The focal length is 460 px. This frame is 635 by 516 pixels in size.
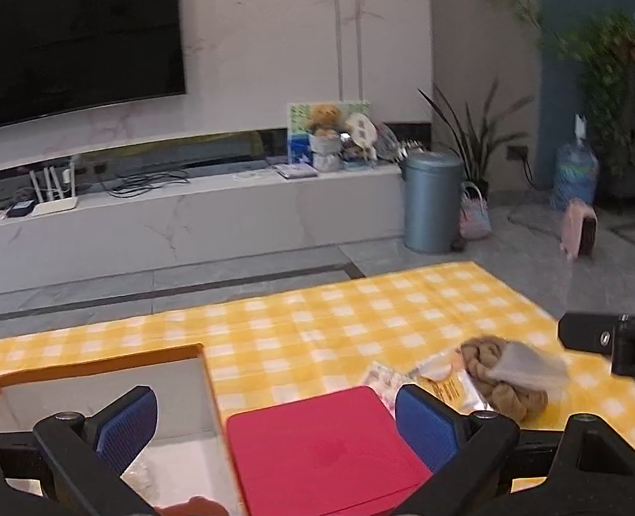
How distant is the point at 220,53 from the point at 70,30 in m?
0.65

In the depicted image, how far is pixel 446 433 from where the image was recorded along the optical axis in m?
0.10

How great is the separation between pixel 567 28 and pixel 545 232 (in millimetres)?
1314

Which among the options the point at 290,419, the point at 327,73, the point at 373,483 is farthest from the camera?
the point at 327,73

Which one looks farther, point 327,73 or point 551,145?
point 551,145

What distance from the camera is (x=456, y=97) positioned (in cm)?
222.9

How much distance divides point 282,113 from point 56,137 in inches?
39.69

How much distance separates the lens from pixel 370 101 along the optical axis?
2.09 metres

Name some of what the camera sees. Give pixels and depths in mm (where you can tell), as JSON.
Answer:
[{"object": "orange box", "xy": [211, 383]}, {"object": "yellow checked cloth", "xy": [335, 316], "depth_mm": 677}, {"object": "flat red lid", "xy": [323, 454], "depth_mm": 286}]

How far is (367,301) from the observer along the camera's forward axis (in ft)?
2.34

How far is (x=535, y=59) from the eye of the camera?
227.4cm

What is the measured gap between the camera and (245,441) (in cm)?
29.5

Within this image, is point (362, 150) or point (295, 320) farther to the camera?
point (362, 150)

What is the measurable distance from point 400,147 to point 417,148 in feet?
0.32

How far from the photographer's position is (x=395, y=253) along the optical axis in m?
1.93

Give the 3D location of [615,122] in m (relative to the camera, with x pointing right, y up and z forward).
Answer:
(1.855, 0.853, 2.320)

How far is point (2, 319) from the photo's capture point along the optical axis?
145.2 cm

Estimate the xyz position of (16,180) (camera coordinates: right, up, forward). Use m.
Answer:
(-1.320, 0.366, 1.700)
